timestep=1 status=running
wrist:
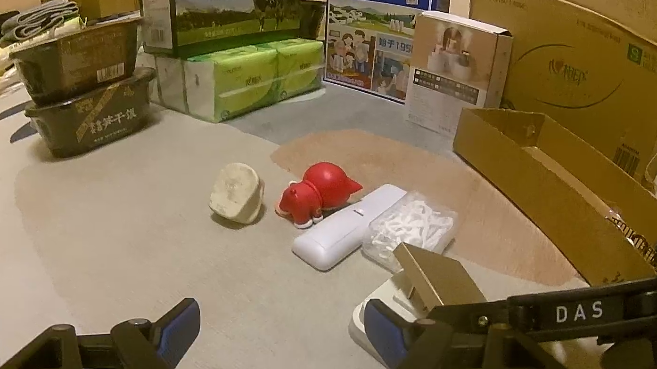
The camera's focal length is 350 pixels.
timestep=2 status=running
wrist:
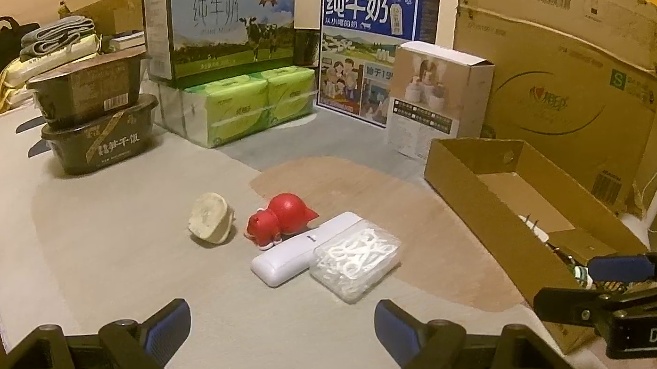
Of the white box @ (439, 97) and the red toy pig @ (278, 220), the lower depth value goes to the red toy pig.
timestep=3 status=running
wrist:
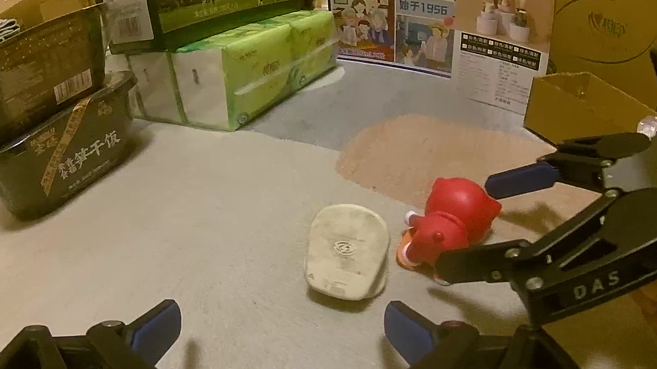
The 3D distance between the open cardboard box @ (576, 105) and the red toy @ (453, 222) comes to 10 in.
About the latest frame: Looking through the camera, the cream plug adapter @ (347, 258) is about 7 in away.
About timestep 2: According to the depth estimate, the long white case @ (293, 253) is 13 in from the camera.
